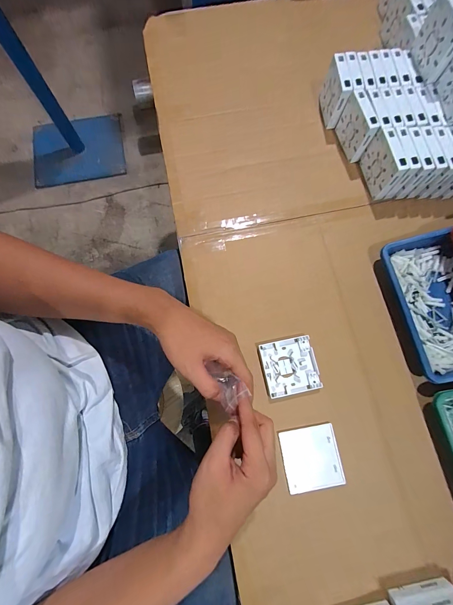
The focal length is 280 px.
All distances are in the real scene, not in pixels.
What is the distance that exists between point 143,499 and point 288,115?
0.748 m

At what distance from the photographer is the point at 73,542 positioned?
0.996 ft

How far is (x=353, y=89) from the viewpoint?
0.515 meters

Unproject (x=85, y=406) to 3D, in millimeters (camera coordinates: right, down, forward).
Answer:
(-173, 127, 344)

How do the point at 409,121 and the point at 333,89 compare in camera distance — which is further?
the point at 333,89

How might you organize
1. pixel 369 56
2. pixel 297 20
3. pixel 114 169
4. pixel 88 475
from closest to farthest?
1. pixel 88 475
2. pixel 369 56
3. pixel 297 20
4. pixel 114 169

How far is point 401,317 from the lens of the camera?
492 mm

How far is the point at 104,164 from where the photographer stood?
1.414 meters

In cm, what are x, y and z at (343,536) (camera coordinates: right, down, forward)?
(17.4, 34.7, 41.5)

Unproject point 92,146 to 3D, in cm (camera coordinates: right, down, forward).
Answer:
(-69.7, -81.3, 145.6)

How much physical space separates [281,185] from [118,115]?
4.801 feet

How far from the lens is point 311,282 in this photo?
51.6 cm

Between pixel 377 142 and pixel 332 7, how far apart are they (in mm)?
420

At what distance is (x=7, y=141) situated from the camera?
1414mm

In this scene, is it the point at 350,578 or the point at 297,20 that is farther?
the point at 297,20

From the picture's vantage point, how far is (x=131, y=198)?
1.379m

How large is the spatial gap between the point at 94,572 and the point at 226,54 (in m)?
0.922

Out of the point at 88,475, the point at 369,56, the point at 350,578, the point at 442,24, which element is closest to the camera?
the point at 88,475

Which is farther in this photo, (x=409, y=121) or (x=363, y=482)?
(x=409, y=121)

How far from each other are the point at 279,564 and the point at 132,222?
1.328 meters

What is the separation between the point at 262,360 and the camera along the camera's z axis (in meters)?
0.463

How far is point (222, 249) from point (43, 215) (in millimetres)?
1237

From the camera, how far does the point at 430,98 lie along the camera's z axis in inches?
19.92
